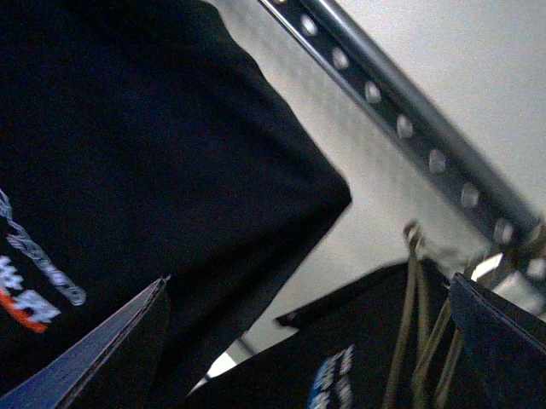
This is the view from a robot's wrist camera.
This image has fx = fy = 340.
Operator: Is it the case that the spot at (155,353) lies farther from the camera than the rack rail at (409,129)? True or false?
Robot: false
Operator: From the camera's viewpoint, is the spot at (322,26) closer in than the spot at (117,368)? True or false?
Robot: false
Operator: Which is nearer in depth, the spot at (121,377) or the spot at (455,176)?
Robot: the spot at (121,377)
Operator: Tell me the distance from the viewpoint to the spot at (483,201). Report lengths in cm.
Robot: 38.6 centimetres
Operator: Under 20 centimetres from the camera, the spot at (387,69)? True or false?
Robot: false
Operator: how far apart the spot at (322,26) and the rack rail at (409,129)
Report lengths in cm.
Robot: 14.8 centimetres
